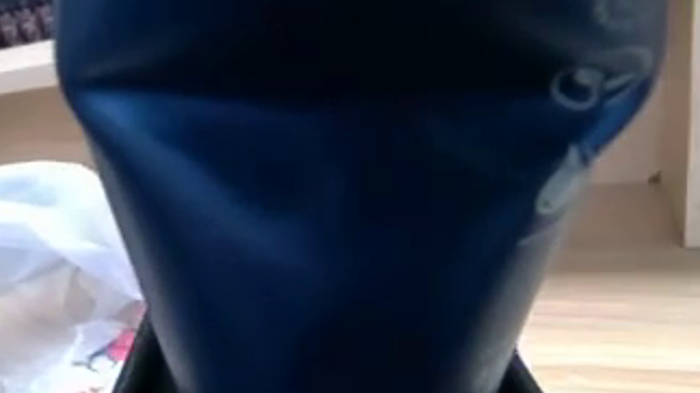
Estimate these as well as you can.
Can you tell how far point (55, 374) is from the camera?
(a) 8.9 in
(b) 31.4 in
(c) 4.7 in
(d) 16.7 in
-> (d)
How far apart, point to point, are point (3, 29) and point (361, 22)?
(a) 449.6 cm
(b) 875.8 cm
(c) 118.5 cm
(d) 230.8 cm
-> (d)
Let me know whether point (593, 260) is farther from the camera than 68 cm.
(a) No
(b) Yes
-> (a)
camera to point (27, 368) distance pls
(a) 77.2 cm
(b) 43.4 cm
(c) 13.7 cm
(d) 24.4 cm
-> (b)
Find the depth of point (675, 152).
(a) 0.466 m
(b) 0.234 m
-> (a)
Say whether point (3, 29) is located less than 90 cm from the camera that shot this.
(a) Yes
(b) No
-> (b)
